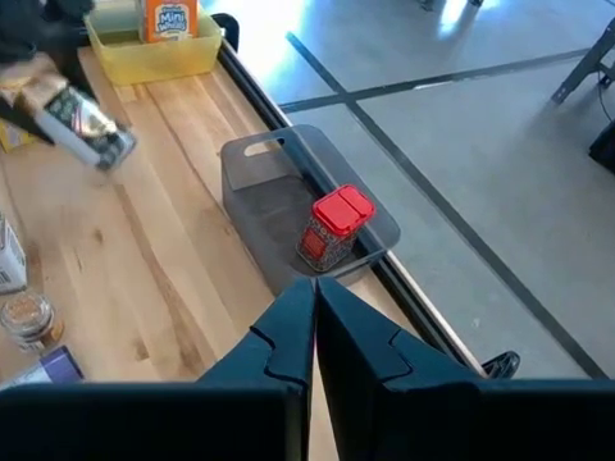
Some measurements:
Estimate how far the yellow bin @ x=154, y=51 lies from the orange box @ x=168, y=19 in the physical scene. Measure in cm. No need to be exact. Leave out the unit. 5
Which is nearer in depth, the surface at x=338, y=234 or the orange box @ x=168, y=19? surface at x=338, y=234
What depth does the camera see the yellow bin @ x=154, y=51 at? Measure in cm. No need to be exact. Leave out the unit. 59
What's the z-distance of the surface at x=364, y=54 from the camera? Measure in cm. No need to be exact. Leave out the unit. 258
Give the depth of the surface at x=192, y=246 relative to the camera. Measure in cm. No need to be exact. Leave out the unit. 47
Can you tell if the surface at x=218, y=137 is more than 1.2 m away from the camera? no
